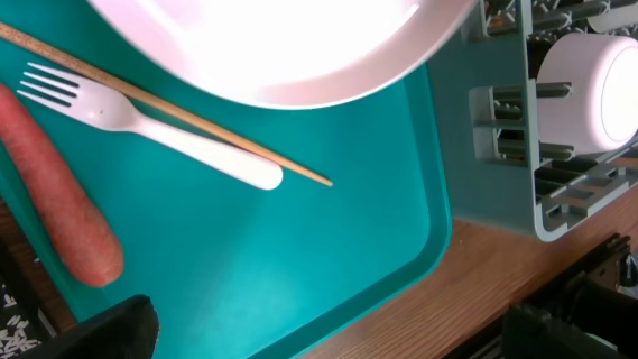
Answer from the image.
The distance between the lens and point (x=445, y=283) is 389 millimetres.
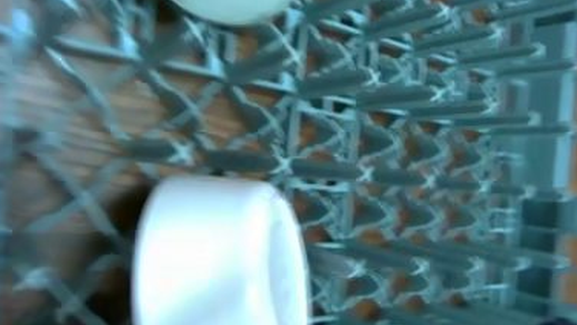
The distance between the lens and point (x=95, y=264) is 271 millimetres.
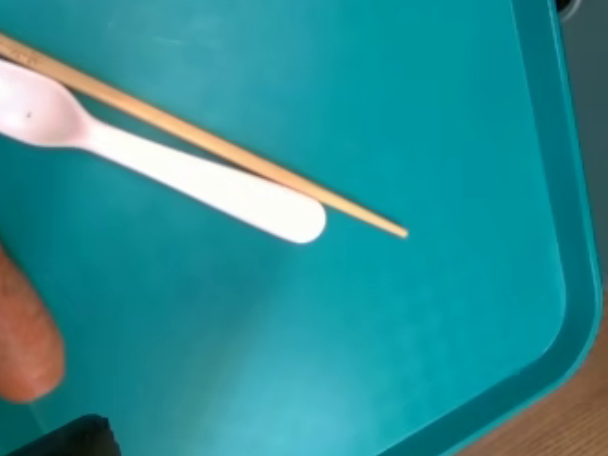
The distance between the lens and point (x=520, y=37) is 300 millimetres.
